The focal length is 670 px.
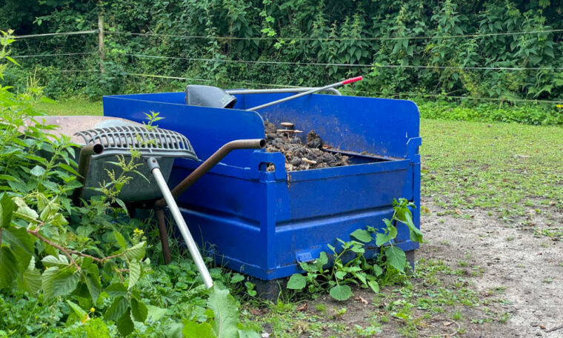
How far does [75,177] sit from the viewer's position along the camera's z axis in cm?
297

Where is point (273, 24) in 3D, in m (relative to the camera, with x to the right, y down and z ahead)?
(-0.16, -2.90, 13.38)

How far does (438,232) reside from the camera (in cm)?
481

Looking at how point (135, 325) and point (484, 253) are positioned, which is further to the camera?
point (484, 253)

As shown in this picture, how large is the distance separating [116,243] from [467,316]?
5.68 ft

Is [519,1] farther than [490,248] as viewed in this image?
Yes

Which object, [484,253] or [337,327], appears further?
[484,253]

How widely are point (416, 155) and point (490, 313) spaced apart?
1.01 meters

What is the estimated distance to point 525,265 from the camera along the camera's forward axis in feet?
13.3

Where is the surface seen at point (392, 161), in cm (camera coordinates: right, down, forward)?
(63, -4, 376)

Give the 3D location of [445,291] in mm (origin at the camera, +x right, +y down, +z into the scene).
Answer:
(887, 663, 3598)

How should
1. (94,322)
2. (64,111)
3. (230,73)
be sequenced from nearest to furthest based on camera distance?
(94,322) → (64,111) → (230,73)

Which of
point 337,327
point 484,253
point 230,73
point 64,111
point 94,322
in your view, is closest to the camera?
point 94,322

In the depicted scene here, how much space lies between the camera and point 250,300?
3.36 metres

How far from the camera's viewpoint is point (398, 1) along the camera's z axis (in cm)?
1206

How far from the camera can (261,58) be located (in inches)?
526

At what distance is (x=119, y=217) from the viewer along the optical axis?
3.63 meters

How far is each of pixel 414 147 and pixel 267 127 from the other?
1.25 metres

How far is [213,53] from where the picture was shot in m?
13.3

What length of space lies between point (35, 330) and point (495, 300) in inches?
89.7

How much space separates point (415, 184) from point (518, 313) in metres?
0.93

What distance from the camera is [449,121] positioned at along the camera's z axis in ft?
34.1

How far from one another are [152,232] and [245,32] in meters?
10.0
